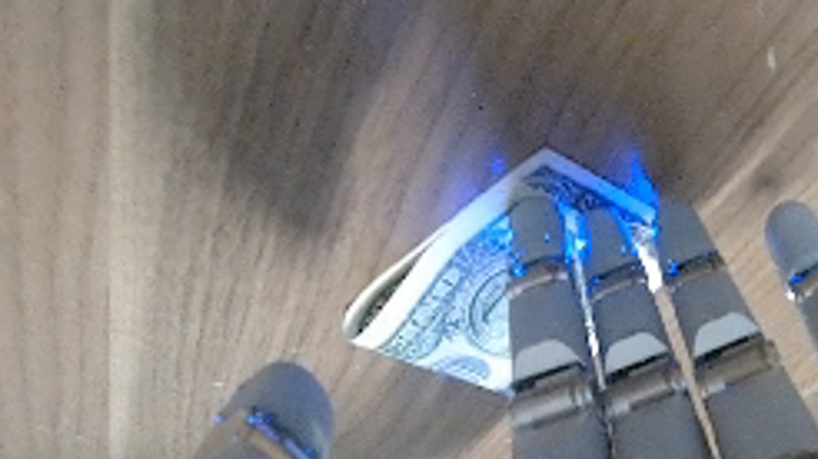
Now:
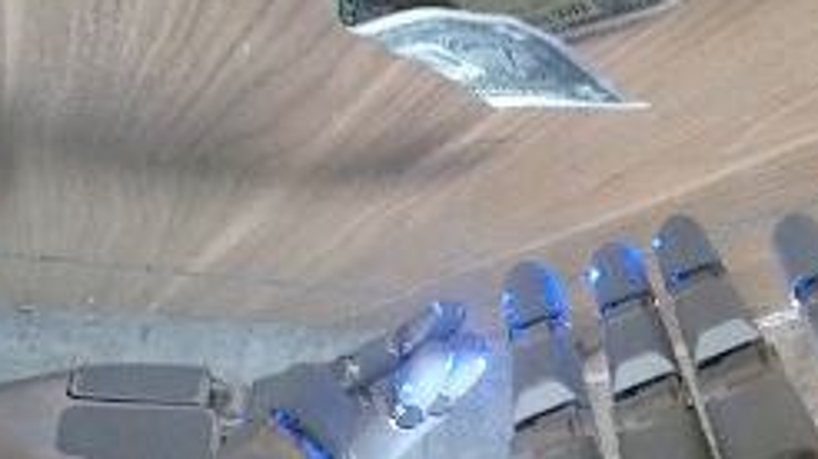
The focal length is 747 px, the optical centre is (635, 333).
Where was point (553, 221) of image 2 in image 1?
out of view
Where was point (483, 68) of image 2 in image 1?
hidden
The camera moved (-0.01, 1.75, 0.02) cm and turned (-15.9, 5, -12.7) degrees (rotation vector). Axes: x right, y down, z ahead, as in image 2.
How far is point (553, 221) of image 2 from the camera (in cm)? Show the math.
In image 1: out of view, so can't triangulate
Depth by eye ~ 46.4 cm
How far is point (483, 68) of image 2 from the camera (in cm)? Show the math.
In image 1: hidden, so can't triangulate
Depth by eye ~ 26.9 cm
